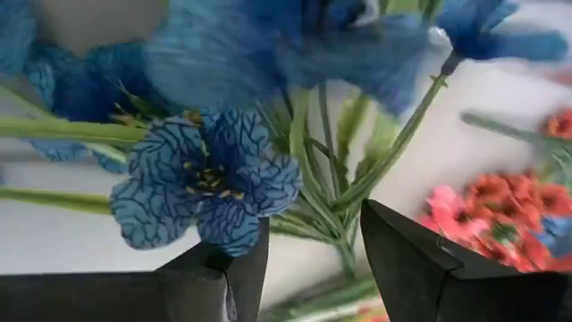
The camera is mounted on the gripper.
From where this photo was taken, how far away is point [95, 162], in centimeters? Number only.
9.4
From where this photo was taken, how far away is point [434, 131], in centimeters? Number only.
15.7
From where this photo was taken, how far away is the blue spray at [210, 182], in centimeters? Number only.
6.8
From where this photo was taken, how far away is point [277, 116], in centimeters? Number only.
11.1
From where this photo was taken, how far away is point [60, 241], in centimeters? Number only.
9.7
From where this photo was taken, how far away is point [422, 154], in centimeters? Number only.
16.4
